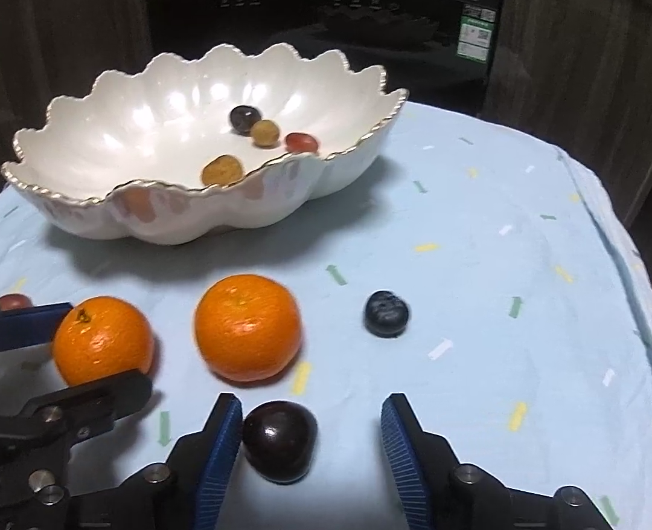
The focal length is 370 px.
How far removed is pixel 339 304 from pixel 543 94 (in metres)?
0.490

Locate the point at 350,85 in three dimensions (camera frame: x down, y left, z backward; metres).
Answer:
(-0.151, -0.021, -0.285)

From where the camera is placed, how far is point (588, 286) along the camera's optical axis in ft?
0.627

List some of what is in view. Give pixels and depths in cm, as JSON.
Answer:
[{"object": "dark plum", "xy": [279, 440], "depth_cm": 10.8}]

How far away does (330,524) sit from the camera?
105mm

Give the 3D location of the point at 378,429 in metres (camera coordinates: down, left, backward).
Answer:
(0.063, -0.021, -0.132)

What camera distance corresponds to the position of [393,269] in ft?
0.649

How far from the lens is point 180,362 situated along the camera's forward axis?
5.95 inches

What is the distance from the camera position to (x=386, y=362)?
0.155 metres

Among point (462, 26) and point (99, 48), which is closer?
point (462, 26)

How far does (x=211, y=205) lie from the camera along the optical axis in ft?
0.509

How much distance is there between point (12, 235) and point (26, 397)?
0.512ft

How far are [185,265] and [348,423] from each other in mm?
122

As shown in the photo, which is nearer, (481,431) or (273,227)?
(481,431)

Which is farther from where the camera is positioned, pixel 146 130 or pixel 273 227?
pixel 146 130

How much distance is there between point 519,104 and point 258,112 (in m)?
0.402

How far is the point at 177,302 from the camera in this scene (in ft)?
0.577

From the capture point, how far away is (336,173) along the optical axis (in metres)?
0.186
